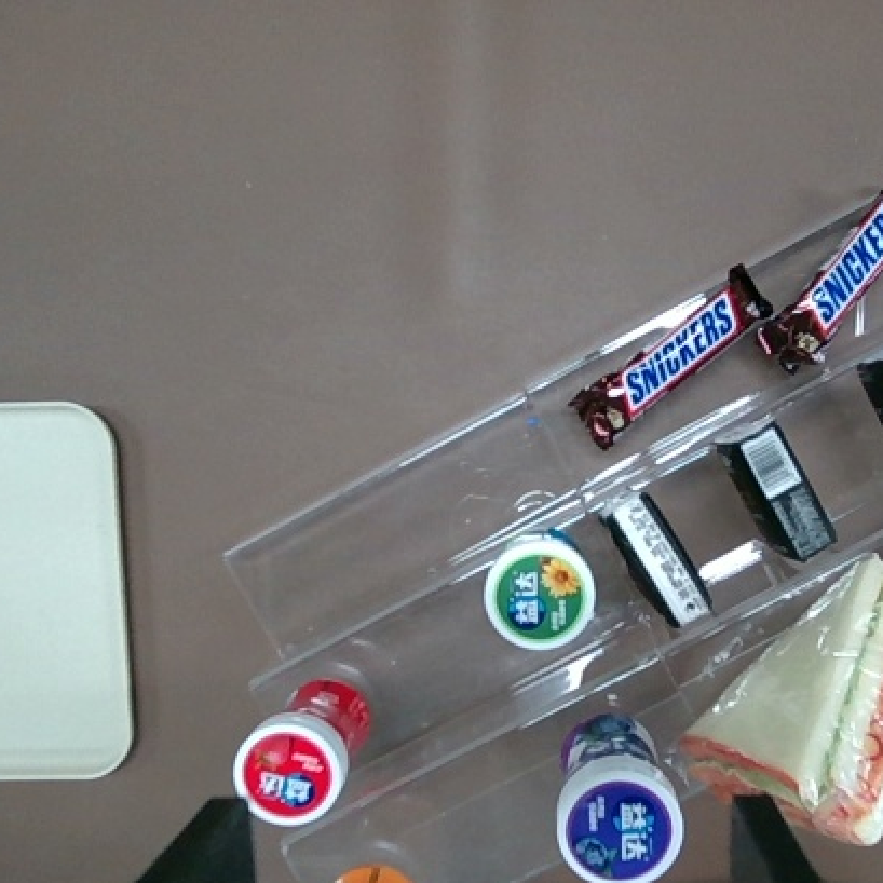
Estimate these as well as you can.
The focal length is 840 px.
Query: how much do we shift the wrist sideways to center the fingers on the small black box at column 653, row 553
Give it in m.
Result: right 0.061
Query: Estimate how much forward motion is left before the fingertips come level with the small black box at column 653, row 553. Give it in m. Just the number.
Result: 0.283
